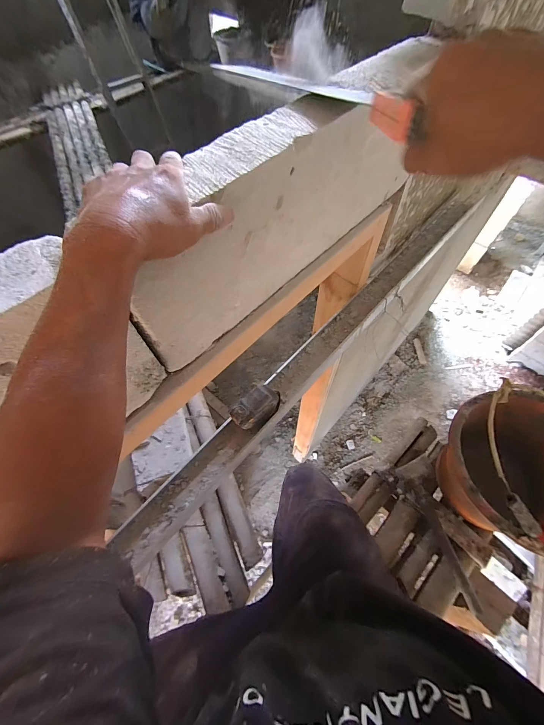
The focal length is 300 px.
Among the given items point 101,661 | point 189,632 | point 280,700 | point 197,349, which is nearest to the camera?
point 101,661

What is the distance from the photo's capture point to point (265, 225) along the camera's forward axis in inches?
14.15

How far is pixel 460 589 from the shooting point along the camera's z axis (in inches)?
22.55

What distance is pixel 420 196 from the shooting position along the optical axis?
71.5 cm

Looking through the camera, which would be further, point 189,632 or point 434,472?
point 434,472

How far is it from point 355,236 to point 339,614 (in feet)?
1.958

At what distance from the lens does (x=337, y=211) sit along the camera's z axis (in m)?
0.473

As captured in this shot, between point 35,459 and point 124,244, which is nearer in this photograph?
point 35,459

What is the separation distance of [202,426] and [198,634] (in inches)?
17.51

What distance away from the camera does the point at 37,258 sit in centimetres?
24.4

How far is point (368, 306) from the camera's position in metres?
0.756

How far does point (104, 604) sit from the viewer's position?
186 millimetres

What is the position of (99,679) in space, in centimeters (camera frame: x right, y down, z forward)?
(-9.4, 17.3, 16.3)

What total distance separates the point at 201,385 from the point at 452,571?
2.000ft

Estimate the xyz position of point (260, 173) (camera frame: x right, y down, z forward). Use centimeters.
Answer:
(-1.2, -19.2, 30.4)

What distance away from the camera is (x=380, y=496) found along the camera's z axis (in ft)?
2.218

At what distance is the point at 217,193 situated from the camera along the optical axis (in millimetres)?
280

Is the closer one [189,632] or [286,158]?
[286,158]

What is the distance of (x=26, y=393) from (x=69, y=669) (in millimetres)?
149

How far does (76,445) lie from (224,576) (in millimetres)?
658

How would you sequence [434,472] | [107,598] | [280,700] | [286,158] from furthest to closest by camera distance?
[434,472] > [286,158] > [280,700] > [107,598]

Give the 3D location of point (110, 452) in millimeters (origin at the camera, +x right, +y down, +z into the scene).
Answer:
(-114, 63, 211)

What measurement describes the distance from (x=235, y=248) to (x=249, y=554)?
0.677m
